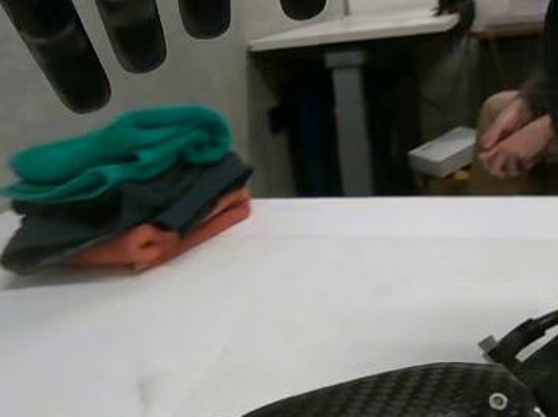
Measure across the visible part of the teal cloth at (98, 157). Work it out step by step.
True size ~ 23.7 cm
Endpoints: (17, 181), (225, 121)
Apparent size = sqrt((225 - 17)**2 + (181 - 121)**2) = 216 px
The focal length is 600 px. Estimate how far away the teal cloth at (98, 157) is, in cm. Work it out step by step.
Depth = focal length * true size / apparent size = 600 * 23.7 / 216 = 65.8 cm
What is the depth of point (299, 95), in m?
1.95
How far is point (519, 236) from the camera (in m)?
0.59
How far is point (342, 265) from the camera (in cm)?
57.9
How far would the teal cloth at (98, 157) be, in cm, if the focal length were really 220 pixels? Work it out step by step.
Depth = focal length * true size / apparent size = 220 * 23.7 / 216 = 24.1 cm
